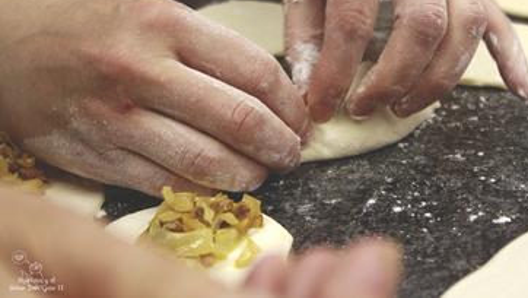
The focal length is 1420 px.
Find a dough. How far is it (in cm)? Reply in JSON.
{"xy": [225, 268], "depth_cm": 60.0}
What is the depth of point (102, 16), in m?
0.62
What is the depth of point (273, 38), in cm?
78.3
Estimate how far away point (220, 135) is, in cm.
61.8
